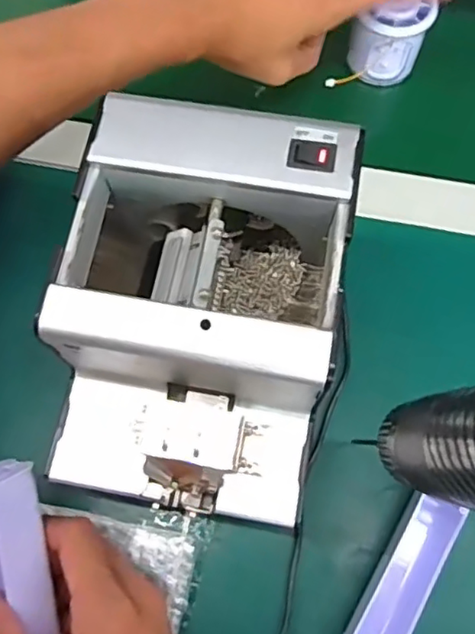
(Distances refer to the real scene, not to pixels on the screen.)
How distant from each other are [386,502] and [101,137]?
25.9cm

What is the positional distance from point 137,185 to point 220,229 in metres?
0.048

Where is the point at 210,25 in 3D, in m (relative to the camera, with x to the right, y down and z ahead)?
(-0.017, -0.178, 0.365)

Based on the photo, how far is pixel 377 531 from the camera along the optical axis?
0.359 m

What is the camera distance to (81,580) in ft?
0.955

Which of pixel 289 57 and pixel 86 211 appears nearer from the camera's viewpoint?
pixel 86 211

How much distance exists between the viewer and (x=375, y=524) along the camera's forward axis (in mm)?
360

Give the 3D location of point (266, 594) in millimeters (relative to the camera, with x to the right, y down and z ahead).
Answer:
(17, 157, 346)

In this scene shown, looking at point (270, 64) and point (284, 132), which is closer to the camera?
point (284, 132)

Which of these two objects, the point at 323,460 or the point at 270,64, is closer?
the point at 323,460

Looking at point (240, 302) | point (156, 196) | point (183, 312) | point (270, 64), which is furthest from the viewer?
point (270, 64)

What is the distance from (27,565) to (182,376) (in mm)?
119

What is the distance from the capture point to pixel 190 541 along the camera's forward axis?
0.358 metres

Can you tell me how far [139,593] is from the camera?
0.980 ft

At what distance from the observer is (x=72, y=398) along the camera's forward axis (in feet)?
1.002

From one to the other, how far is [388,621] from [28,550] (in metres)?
0.199

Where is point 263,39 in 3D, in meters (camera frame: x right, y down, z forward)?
(0.017, -0.181, 0.390)

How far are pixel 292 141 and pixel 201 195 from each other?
4.9cm

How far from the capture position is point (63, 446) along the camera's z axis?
0.299 meters

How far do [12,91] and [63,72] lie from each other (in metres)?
0.031

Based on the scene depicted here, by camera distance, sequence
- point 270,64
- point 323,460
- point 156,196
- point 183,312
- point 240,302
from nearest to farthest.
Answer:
1. point 183,312
2. point 156,196
3. point 240,302
4. point 323,460
5. point 270,64

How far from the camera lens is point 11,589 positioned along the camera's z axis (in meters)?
0.293

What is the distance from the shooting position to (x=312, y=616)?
0.350m
